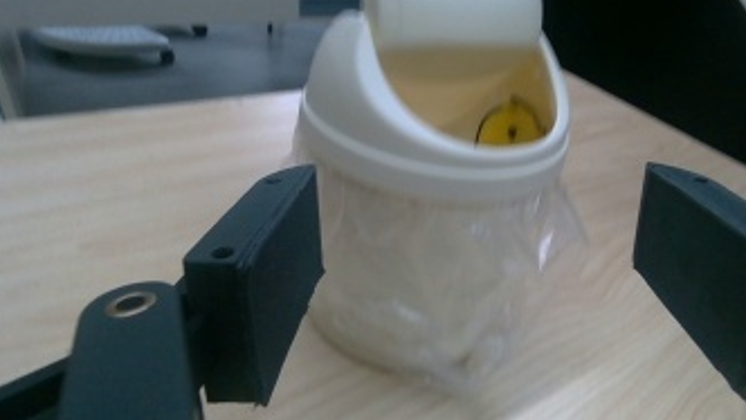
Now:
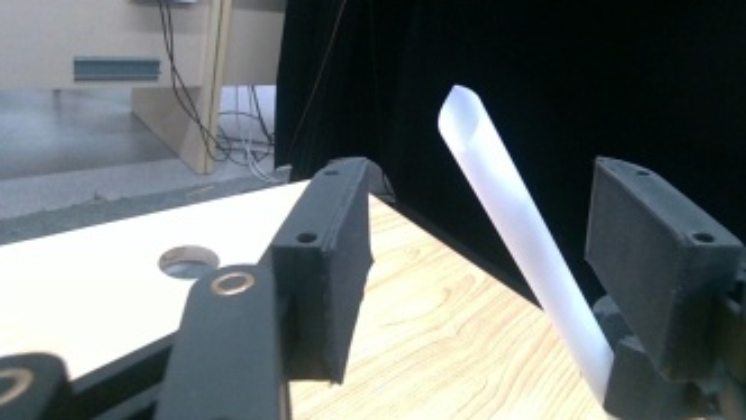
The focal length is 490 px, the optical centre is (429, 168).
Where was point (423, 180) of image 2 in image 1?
hidden
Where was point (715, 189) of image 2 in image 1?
out of view
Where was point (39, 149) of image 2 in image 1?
[266, 77]
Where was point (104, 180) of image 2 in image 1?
hidden
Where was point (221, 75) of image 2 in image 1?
hidden
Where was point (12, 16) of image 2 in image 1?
out of view
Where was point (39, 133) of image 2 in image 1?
[263, 65]
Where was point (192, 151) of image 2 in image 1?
hidden
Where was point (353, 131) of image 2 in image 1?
hidden
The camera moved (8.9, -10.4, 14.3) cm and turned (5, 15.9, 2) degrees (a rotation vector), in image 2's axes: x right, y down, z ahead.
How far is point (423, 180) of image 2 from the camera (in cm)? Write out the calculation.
In image 1: hidden, so can't triangulate
Estimated depth ≈ 149.5 cm
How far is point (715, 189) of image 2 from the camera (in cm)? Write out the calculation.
In image 1: out of view, so can't triangulate
Estimated depth ≈ 96.9 cm
